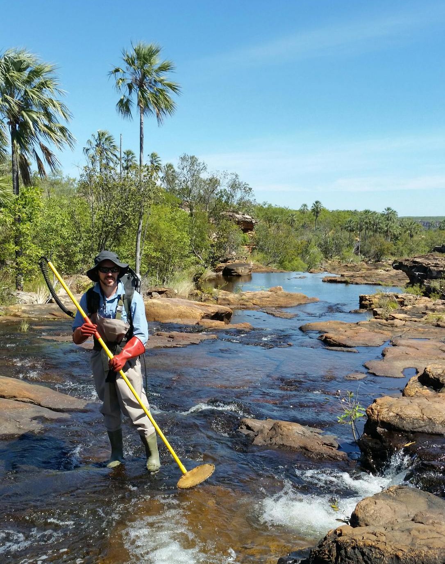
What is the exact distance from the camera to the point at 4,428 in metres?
5.44

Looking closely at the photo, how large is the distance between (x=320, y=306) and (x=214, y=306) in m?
7.37

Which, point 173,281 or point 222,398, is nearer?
point 222,398

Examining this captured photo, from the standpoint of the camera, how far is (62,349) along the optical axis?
10539 mm

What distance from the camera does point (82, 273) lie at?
18578 millimetres

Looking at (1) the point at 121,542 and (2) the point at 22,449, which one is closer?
(1) the point at 121,542

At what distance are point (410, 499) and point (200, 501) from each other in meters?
1.82

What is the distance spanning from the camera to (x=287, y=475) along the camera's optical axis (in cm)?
486

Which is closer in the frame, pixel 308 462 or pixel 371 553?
pixel 371 553

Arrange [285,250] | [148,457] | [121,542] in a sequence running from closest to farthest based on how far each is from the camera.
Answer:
[121,542]
[148,457]
[285,250]

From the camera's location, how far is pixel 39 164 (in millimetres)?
17594

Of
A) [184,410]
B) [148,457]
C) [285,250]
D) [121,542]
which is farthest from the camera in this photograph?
[285,250]

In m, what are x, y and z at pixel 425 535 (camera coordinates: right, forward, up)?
(1.14, 2.57, -1.43)

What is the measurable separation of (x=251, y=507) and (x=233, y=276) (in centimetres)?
3605

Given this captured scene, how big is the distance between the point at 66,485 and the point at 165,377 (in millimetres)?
4633

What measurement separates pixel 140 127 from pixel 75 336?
55.9 feet

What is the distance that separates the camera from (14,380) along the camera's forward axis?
682 centimetres

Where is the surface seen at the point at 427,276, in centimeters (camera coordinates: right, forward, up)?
(1268, 2827, 32)

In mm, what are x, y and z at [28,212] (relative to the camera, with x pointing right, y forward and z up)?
(-5931, 13945, 2136)

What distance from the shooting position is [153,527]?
3.56 metres

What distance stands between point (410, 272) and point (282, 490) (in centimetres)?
2927

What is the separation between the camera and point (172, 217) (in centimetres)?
2755

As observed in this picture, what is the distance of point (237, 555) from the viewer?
10.8 ft
